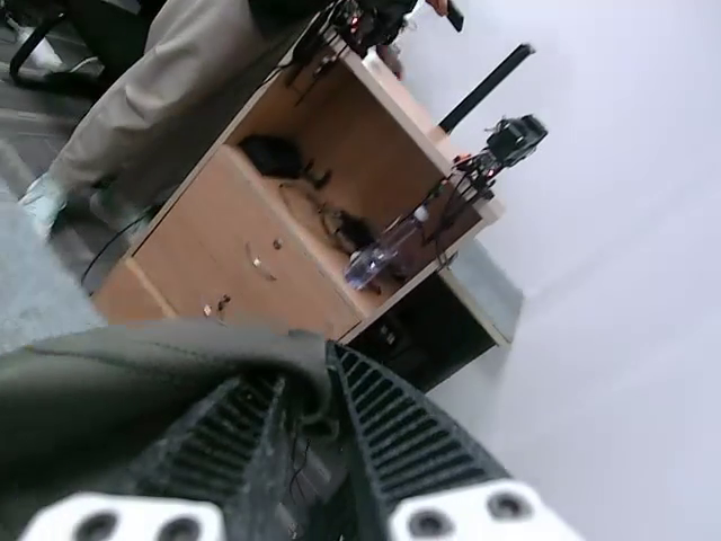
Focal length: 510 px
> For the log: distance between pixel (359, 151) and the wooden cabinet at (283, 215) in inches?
About 9.8 inches.
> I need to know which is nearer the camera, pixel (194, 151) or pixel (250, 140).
Pixel (250, 140).
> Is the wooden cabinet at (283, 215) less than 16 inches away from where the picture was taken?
No.
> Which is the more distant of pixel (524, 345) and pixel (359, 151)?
Pixel (524, 345).
